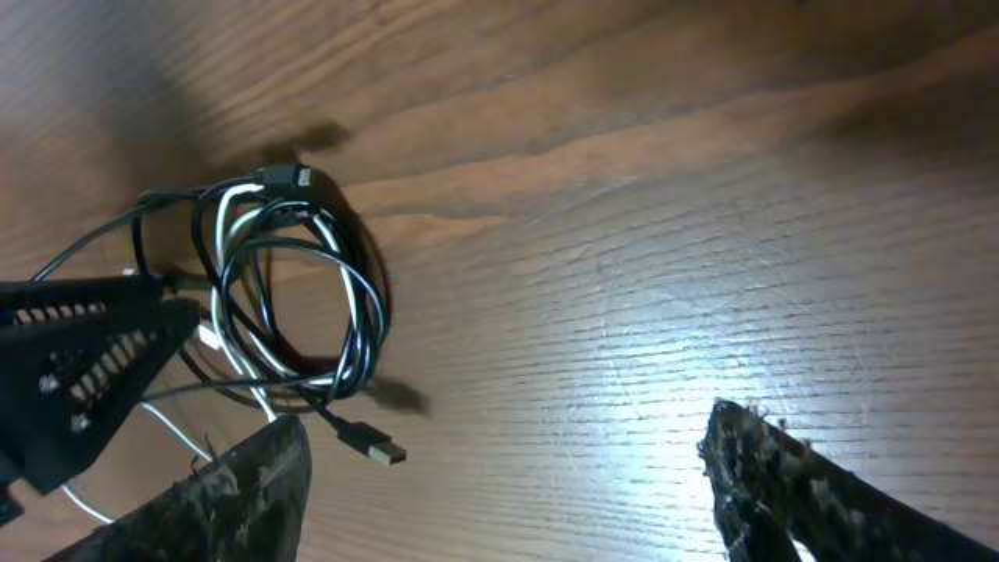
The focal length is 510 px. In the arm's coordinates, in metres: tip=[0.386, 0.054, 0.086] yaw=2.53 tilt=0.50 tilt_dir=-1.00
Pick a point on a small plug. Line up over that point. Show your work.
Small plug: pixel (369, 442)
Where the gripper would land: (621, 318)
Error right in the image: about -0.107 m
Error up in the image: about -0.071 m
Image right, in the arm's axes = (cos(yaw), sin(yaw)) = (cos(2.53), sin(2.53)) = (-0.819, 0.574)
Image up, in the arm's axes = (-sin(yaw), cos(yaw)) = (-0.574, -0.819)
Move = error right * image right + error up * image up = -0.107 * (-0.819, 0.574) + (-0.071) * (-0.574, -0.819) = (0.128, -0.003) m
Goal = tip + move = (0.386, 0.054) + (0.128, -0.003) = (0.514, 0.051) m
Distance to move = sqrt(0.128^2 + (-0.003)^2) = 0.128 m
Lined up before the move (within 0.02 m)? 0.128 >= 0.02, so no
